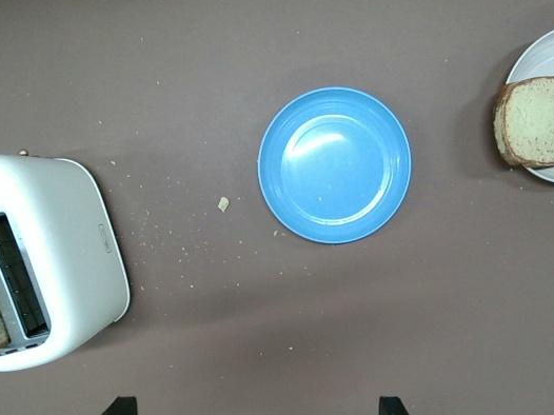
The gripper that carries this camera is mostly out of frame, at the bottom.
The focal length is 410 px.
fingertip move to the toaster at (x=61, y=257) (centimeters; positive means left and down and forward) = [+22.1, -3.3, +25.7]
